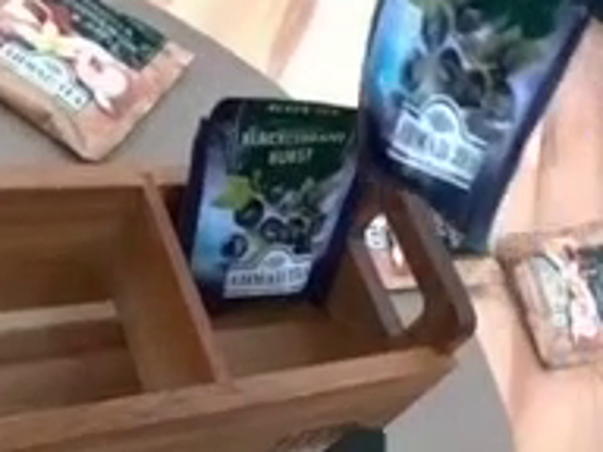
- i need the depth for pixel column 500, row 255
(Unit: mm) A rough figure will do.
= 433
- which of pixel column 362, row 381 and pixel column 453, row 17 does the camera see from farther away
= pixel column 362, row 381
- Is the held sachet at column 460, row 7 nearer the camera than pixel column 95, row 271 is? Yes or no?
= yes
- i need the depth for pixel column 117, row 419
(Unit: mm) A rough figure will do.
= 248
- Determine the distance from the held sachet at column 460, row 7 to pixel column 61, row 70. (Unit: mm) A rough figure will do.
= 192
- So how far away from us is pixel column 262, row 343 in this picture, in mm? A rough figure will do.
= 332
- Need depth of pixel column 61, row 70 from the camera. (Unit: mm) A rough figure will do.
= 366
